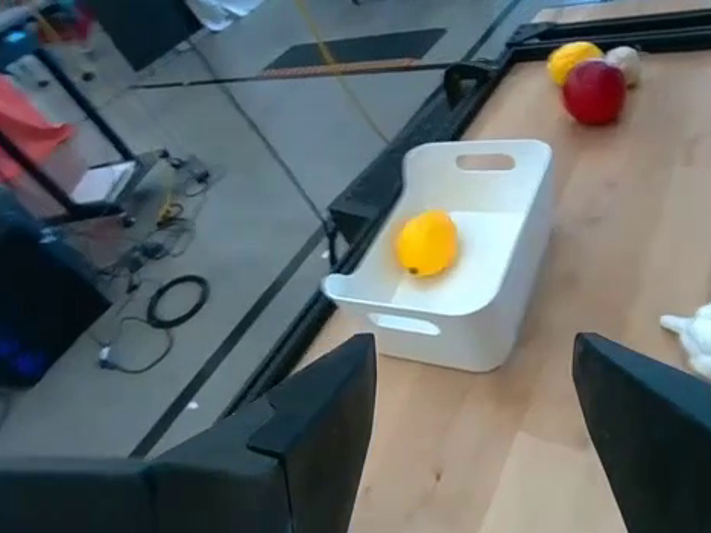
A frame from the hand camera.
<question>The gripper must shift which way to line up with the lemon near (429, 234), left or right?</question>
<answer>Left.</answer>
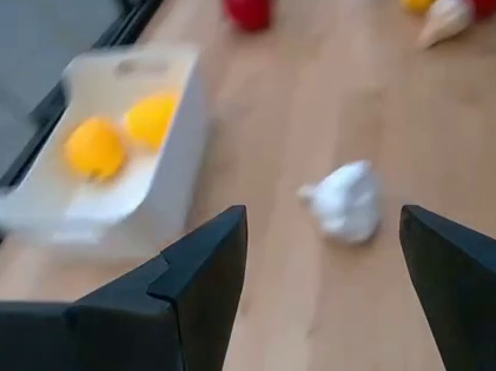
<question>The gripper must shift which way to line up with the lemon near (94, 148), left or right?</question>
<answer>Left.</answer>
